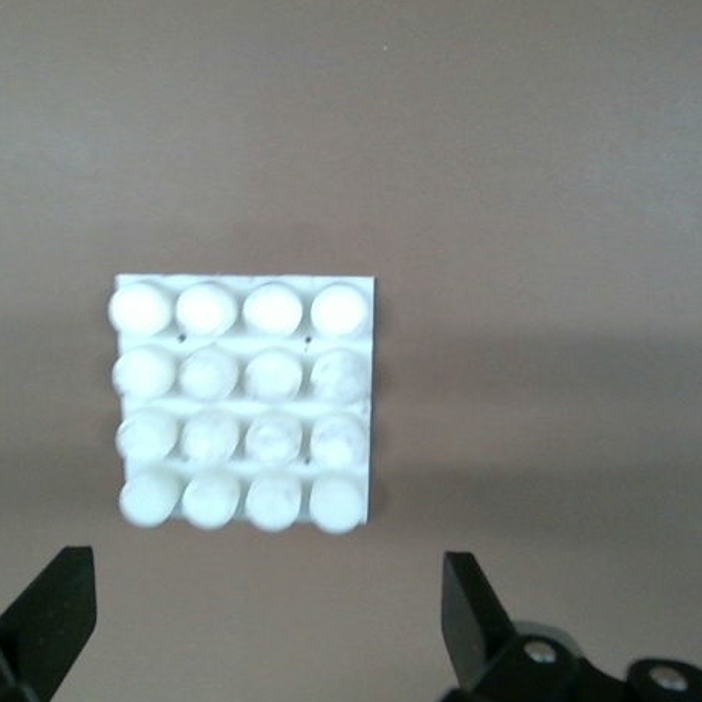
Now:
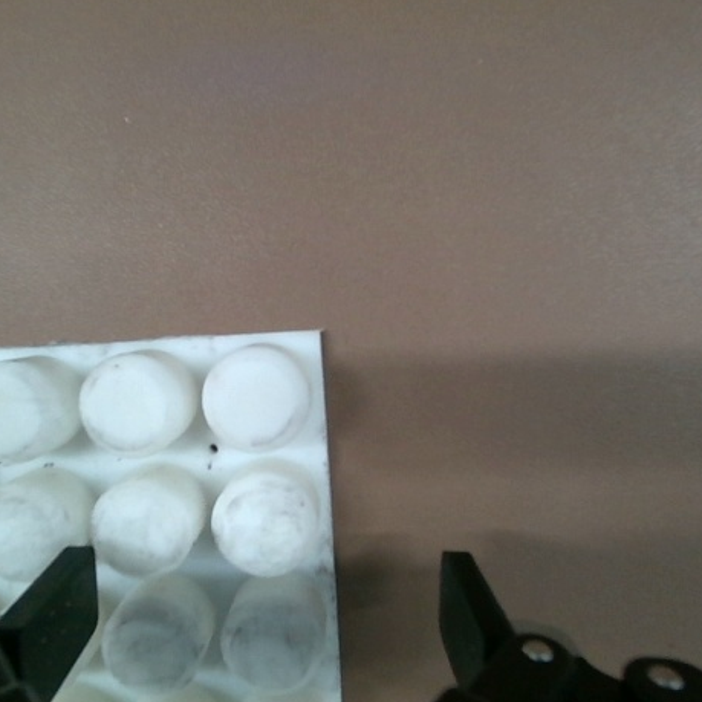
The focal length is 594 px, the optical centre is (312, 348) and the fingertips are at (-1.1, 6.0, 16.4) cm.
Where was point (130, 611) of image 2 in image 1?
[263, 422]
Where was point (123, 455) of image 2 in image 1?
[265, 338]
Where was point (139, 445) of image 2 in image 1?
[276, 334]
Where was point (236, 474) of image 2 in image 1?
[327, 352]
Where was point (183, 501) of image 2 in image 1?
[295, 365]
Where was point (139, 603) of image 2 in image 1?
[267, 418]
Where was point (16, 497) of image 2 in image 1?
[206, 357]
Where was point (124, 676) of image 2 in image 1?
[258, 456]
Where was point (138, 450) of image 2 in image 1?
[274, 336]
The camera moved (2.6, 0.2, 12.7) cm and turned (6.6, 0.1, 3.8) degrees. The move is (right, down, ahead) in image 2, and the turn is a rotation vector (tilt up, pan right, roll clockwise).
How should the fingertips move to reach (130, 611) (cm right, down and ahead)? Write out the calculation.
In image 1: (263, 422)
Lens distortion: small
With the camera's turn undone = (263, 422) rotated by (-6.6, -0.1, -3.8) degrees = (268, 496)
Shift in x = 268 - 130 = 138 px
Pixels from centre = 268 - 312 = -44 px
Depth = (focal length * move right - pixels from centre * move ahead) / shift = (594 * 2.6 - (-44) * 12.7) / 138 = (1544.4 - (-558.8)) / 138 = 2103.2 / 138 = 15.2 cm
Right of the camera = (x - centre x) * depth / focal length = (130 - 312) * 15.2 / 594 = -4.7 cm
Down from the camera = (y - centre y) * depth / focal length = (611 - 348) * 15.2 / 594 = 6.7 cm
From the fingertips = (right, down, depth) - fingertips = (-4.7, 6.7, 15.2) - (-1.1, 6.0, 16.4) = (-3.6, 0.7, -1.2) cm
Is that point where the fingertips would close? maybe
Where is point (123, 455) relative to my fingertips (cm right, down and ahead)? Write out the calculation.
In image 1: (265, 338)
Lens distortion: small
With the camera's turn undone = (265, 338) rotated by (-6.6, -0.1, -3.8) degrees = (265, 410)
Shift in x = 265 - 123 = 142 px
Pixels from centre = 265 - 312 = -47 px
Depth = (focal length * move right - pixels from centre * move ahead) / shift = (594 * 2.6 - (-47) * 12.7) / 142 = (1544.4 - (-596.9)) / 142 = 2141.3 / 142 = 15.1 cm
Right of the camera = (x - centre x) * depth / focal length = (123 - 312) * 15.1 / 594 = -4.8 cm
Down from the camera = (y - centre y) * depth / focal length = (455 - 348) * 15.1 / 594 = 2.7 cm
From the fingertips = (right, down, depth) - fingertips = (-4.8, 2.7, 15.1) - (-1.1, 6.0, 16.4) = (-3.7, -3.3, -1.3) cm
Is that point where the fingertips would close? no
